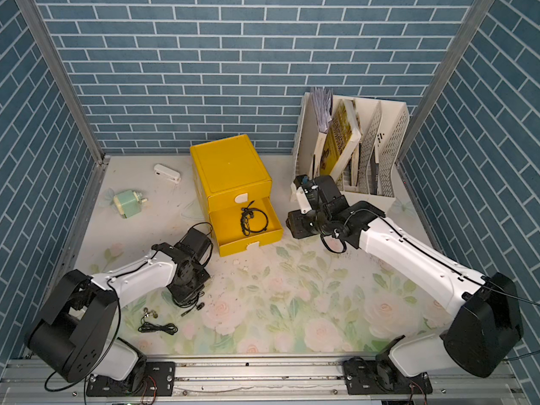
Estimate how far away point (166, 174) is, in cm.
113.9
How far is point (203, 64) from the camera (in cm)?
98.1
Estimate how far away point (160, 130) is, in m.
1.183
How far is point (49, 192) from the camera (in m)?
0.955
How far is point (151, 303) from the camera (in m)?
0.870
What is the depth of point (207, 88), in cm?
104.8
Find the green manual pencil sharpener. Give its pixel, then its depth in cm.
(128, 203), 100.2 cm
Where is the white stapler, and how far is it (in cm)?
(173, 175), 113.3 cm
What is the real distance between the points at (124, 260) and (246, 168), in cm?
46.8
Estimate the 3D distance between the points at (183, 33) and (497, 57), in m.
0.835
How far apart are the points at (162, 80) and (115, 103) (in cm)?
19.9
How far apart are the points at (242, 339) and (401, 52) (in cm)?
94.7
